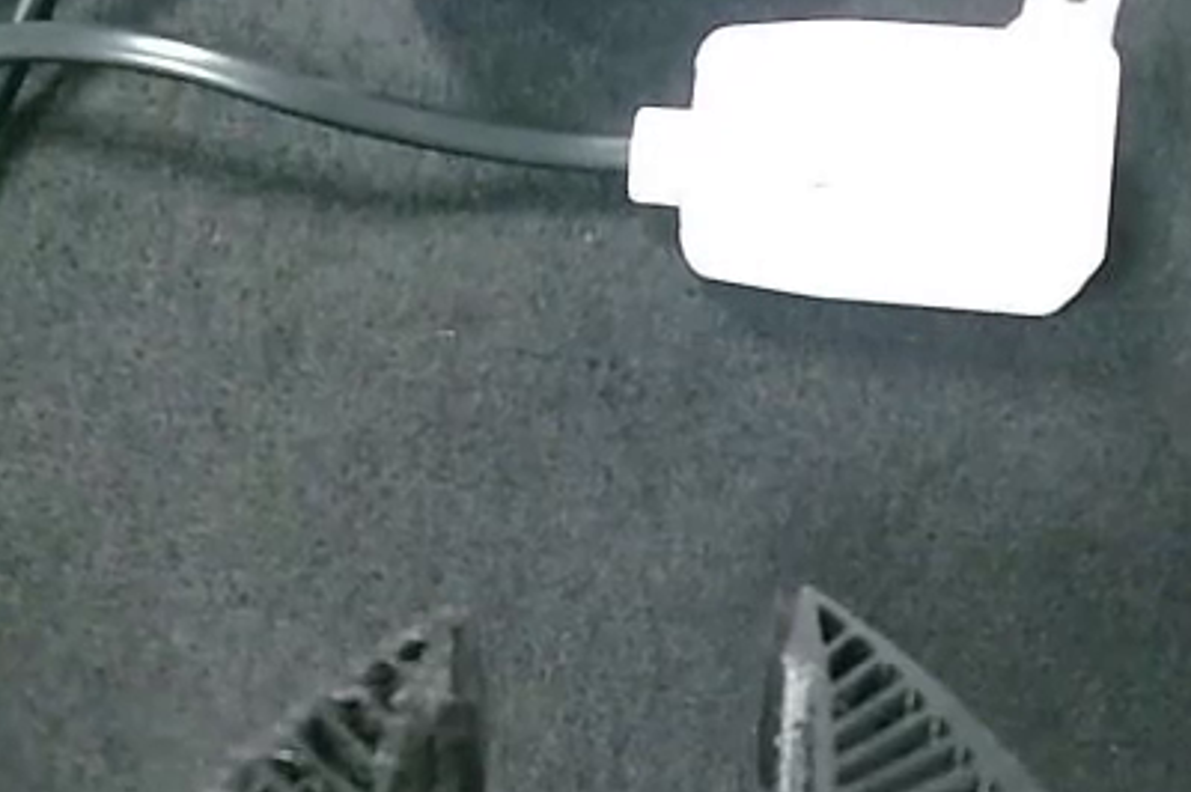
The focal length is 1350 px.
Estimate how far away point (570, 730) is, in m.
0.170
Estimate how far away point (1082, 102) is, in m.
0.151
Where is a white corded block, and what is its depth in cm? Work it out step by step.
Pixel: (882, 162)
Edge pixels: (695, 100), (1114, 132)
Span in the image = √((1114 - 695)² + (132 - 100)²) = 420 px
Physical span ≈ 4.7 cm
Distance = focal length · physical span / span in the image = 1350 · 4.7 / 420 = 15.1 cm
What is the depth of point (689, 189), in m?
0.165
